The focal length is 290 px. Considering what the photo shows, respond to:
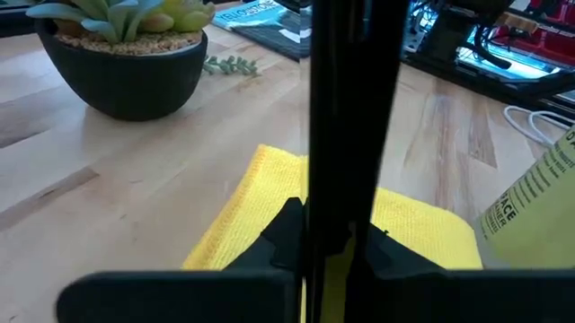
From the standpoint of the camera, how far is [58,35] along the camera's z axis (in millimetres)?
181

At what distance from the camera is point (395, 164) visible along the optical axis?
27.2 cm

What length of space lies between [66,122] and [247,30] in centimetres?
29.5

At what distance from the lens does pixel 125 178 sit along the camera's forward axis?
0.186 metres

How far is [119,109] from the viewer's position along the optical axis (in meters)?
0.216

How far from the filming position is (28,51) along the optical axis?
0.266 metres

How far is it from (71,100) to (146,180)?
4.45 inches

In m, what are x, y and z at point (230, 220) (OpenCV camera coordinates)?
(-0.035, 0.033, 0.169)

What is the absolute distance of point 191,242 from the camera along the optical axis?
6.34 inches

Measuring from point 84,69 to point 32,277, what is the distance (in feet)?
0.422

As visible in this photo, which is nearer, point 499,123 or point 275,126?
point 275,126

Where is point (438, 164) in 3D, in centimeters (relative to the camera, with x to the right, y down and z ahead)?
(14.7, 0.0, 28.6)

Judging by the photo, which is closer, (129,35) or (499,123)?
(129,35)

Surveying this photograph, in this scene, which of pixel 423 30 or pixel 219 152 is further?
pixel 423 30

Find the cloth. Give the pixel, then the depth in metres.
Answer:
(422, 228), 0.193 metres

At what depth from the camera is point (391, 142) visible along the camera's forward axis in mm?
300

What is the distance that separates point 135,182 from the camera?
18.6 centimetres

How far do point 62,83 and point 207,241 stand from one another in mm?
205
